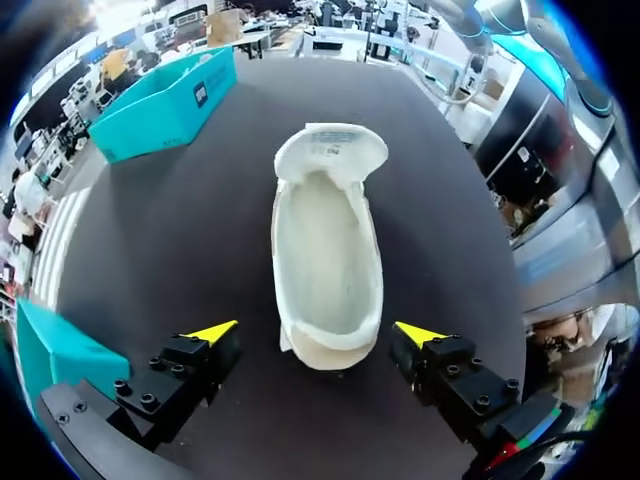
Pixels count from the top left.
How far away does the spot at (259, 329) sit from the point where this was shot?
Maybe 21.7cm.
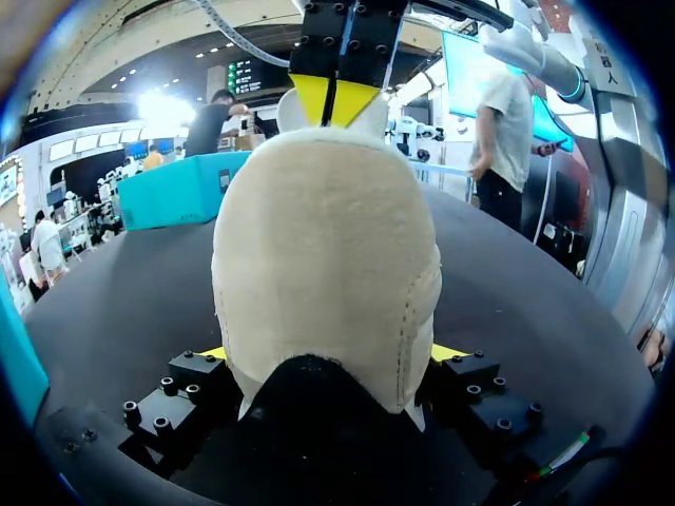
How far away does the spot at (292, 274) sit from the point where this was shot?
Maybe 5.9cm.
